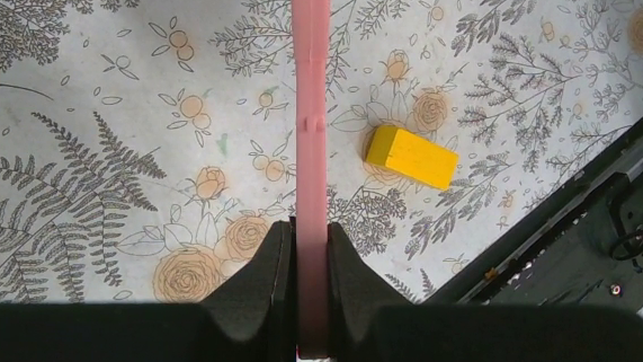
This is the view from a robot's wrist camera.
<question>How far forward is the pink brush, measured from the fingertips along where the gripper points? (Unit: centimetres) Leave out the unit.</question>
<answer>1.9</answer>
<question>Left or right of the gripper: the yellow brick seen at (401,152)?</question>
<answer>right</answer>
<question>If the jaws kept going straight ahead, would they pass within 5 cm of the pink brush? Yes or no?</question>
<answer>No</answer>
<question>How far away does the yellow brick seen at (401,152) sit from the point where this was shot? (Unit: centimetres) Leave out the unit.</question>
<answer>29.4</answer>
